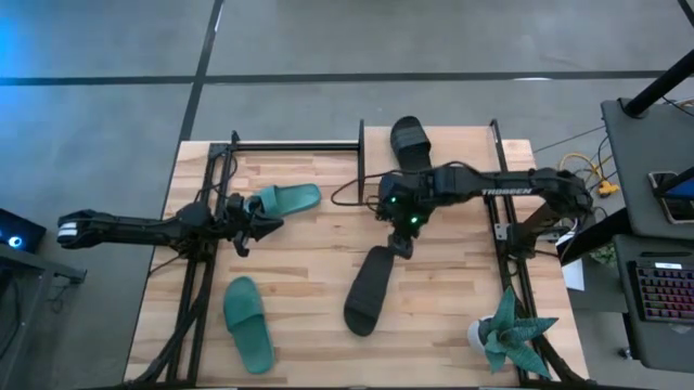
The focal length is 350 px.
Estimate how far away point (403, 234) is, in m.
0.773
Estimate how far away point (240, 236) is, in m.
0.783
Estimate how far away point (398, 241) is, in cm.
73.8
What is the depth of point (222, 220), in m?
0.848
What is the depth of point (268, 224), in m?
0.851
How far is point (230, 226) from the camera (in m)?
0.842
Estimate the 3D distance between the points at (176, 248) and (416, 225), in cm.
62.0
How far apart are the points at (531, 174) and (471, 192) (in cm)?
11.6
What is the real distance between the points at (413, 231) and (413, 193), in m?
0.110
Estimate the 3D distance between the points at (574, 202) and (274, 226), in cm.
65.0
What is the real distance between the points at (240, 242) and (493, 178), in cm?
55.2
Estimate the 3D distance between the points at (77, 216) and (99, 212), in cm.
6.7
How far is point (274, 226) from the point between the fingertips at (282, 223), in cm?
2.0
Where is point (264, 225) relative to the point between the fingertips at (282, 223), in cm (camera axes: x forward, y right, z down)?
-1.7, -4.2, 0.4
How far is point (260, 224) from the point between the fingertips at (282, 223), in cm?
5.4
